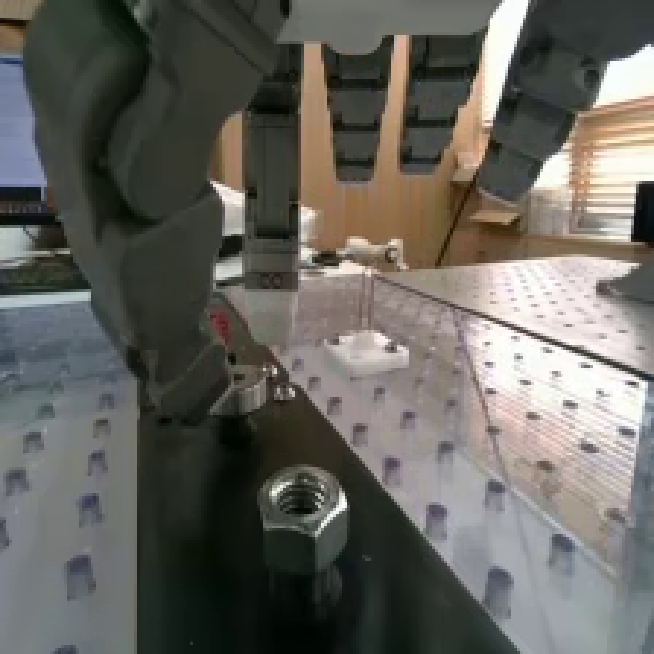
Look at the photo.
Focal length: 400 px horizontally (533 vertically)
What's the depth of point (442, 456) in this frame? About 0.149 m
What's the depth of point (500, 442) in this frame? About 0.157 m
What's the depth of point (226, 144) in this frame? About 2.322 m
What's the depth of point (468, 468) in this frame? About 0.142 m
